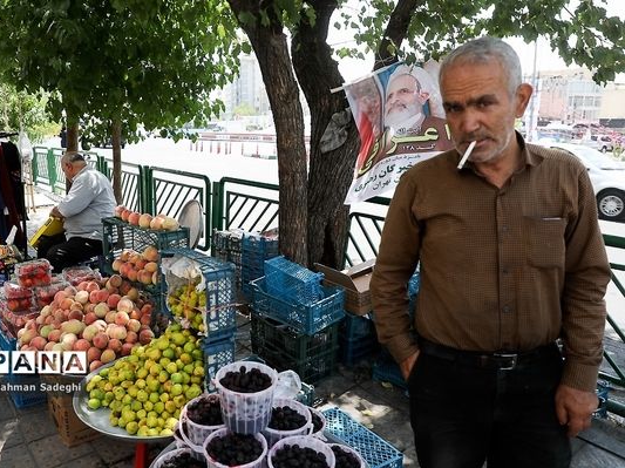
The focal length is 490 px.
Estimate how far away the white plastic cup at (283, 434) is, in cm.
248.2
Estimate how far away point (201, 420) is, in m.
2.510
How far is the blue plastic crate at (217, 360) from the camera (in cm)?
328.9
